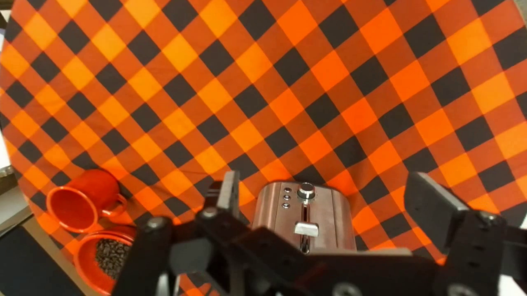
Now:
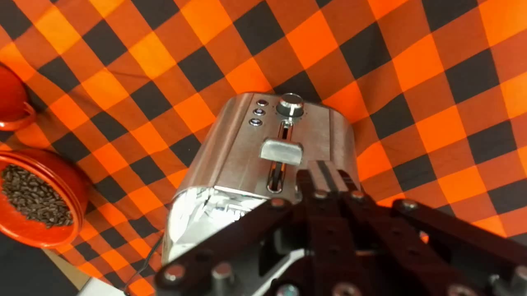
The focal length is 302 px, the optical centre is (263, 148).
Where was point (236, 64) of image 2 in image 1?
[267, 163]
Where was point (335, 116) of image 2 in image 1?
[335, 195]
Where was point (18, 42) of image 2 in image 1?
[119, 156]
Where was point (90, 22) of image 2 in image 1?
[169, 142]
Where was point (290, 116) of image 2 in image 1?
[307, 198]
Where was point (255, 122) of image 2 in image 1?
[285, 205]
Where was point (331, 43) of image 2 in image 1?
[328, 148]
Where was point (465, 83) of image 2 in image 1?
[416, 167]
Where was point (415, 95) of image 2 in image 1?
[386, 176]
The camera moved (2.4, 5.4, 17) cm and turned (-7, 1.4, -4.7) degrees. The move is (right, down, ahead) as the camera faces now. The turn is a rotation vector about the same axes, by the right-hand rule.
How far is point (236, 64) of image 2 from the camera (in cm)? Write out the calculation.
Same point in image 1: (267, 163)
Lens distortion: small
Corrected for the turn = (267, 163) rotated by (7, -1.4, 4.7) degrees = (260, 126)
Disparity in y = 126 - 64 = 62 px
Pixels from centre = 126 - 148 = -22 px
Depth = (focal length · move down - pixels from centre · move ahead) / disparity = (302 · 5.4 - (-22) · 17) / 62 = (1630.8 - (-374)) / 62 = 2004.8 / 62 = 32.3 cm
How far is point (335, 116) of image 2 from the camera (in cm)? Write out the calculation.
Same point in image 1: (335, 195)
Lens distortion: small
Corrected for the turn = (335, 195) rotated by (7, -1.4, 4.7) degrees = (324, 163)
Disparity in y = 163 - 116 = 47 px
Pixels from centre = 163 - 148 = 15 px
Depth = (focal length · move down - pixels from centre · move ahead) / disparity = (302 · 5.4 - 15 · 17) / 47 = (1630.8 - 255) / 47 = 1375.8 / 47 = 29.3 cm
